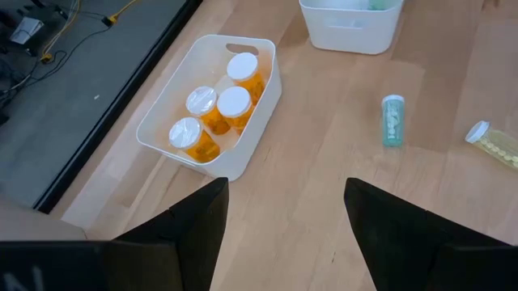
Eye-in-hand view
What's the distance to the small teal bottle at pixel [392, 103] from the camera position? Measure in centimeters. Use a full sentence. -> The depth of the small teal bottle at pixel [392, 103] is 33.3 centimeters.
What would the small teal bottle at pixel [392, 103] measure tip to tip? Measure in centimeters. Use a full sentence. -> End to end, the small teal bottle at pixel [392, 103] spans about 6.7 centimeters.
